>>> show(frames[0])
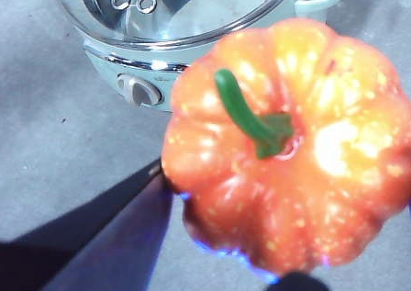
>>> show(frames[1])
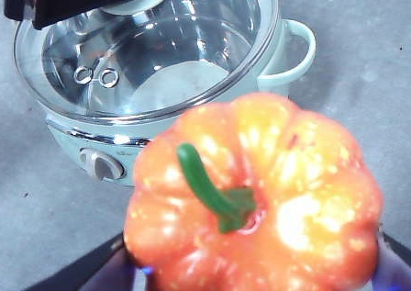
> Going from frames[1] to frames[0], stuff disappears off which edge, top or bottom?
Top.
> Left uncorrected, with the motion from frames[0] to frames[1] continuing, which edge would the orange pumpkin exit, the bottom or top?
Bottom.
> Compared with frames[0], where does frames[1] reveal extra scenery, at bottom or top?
Top.
